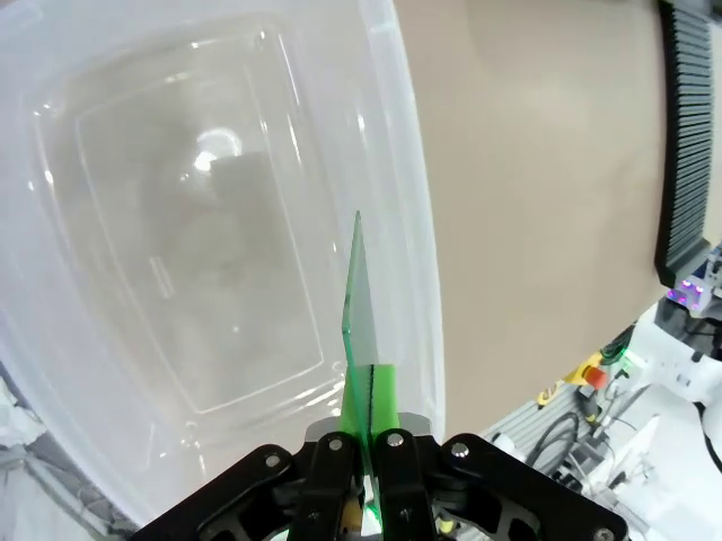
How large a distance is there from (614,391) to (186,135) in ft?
3.539

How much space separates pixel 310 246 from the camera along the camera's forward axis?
28.8cm

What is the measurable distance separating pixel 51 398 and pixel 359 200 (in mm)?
281

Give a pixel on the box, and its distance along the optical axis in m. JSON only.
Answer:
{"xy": [204, 259], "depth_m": 0.257}

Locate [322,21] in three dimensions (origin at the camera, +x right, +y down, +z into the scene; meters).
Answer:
(-0.025, -0.167, 0.232)

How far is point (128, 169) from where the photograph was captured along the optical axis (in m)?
0.215

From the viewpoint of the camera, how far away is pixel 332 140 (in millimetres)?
266

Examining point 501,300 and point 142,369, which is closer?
point 142,369

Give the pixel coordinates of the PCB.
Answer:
(359, 306)

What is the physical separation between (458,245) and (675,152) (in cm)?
40.6

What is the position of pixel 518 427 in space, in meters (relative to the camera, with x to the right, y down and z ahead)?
(0.338, 0.324, 0.793)

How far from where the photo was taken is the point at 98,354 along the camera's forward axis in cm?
24.5

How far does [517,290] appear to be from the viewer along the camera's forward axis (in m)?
0.404

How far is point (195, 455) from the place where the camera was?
0.310m

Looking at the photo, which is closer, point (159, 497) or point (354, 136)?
point (354, 136)

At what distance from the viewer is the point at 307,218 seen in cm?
27.8

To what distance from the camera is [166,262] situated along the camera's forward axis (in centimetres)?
24.7

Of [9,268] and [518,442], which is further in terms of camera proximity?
[518,442]

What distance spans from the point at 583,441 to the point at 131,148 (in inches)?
48.62
